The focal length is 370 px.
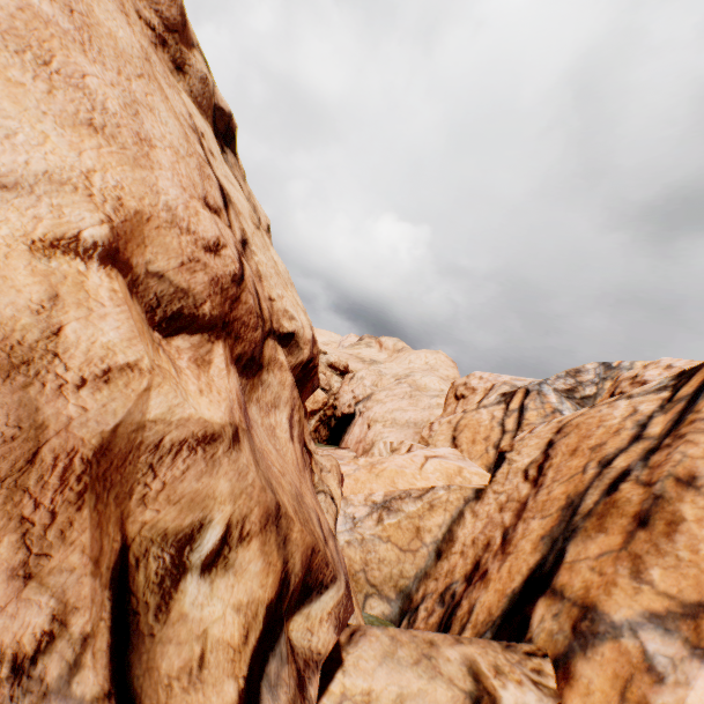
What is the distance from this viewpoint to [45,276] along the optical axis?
8.29 feet

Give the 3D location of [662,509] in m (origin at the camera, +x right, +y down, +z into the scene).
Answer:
(5.88, 2.97, 6.98)

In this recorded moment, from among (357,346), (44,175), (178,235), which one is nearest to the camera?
(44,175)

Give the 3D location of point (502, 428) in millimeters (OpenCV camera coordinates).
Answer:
(9379, 4747, 23063)

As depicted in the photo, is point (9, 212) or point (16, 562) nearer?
point (16, 562)

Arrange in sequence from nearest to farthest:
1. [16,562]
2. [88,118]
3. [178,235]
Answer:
[16,562] < [88,118] < [178,235]

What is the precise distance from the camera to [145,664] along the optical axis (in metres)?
2.59

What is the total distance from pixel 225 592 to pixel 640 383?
1872 cm

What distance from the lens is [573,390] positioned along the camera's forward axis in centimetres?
2235

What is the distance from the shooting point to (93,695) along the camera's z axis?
82.0 inches

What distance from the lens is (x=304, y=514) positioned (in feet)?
16.5

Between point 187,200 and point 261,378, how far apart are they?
293cm

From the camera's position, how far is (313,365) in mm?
10388

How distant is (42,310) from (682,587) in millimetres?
8788

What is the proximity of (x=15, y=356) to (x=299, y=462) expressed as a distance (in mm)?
4998

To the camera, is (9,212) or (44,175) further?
(44,175)

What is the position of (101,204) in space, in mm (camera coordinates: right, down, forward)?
(-2105, -1244, 3107)

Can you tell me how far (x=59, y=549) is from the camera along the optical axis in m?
2.12

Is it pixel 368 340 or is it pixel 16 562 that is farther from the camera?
pixel 368 340

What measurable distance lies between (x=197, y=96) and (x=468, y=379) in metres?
28.8

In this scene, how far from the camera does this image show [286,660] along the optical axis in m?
4.16

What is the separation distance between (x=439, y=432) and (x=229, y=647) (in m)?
25.5

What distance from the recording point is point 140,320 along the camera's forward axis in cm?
328
